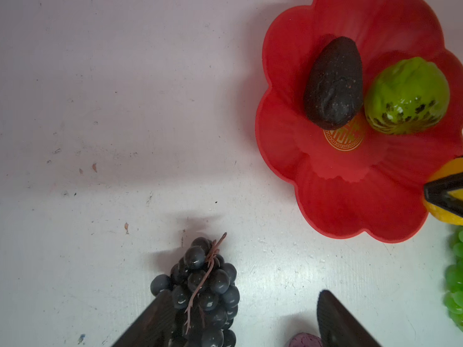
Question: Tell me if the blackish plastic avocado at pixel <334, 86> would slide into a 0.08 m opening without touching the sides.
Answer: yep

